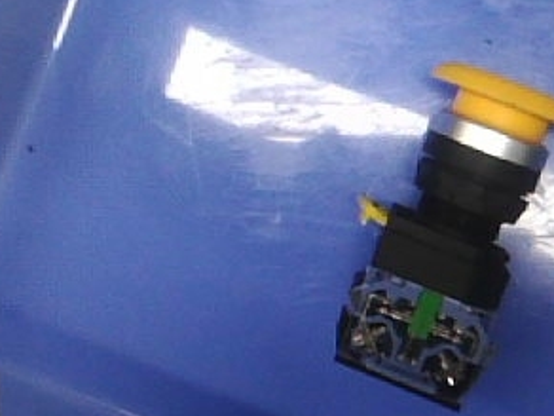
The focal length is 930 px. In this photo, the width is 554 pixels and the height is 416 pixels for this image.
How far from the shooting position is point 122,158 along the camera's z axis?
0.25 metres

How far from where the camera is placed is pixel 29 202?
258mm

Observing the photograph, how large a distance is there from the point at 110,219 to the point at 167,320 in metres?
0.03

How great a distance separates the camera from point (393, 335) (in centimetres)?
22.1

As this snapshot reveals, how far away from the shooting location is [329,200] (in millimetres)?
248

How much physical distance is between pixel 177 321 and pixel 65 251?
0.118 ft

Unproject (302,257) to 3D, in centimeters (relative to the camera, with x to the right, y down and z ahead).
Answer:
(0.7, 1.3, 24.9)

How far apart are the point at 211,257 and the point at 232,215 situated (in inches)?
0.50

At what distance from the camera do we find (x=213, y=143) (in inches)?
9.87

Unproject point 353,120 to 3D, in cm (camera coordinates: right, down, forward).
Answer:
(2.0, -2.3, 24.6)

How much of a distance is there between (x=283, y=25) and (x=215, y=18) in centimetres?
1.8

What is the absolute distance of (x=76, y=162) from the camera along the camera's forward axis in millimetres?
256

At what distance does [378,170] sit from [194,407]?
8.2cm

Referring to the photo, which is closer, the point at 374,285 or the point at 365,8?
the point at 374,285

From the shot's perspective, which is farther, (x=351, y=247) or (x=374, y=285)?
(x=351, y=247)

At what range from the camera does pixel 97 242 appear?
0.26 m

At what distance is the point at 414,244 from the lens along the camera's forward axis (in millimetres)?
217

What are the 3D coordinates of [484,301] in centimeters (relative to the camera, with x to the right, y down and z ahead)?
(4.9, 2.2, 21.9)

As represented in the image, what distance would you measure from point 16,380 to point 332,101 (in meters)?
0.11

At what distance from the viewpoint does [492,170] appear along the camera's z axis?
214 mm
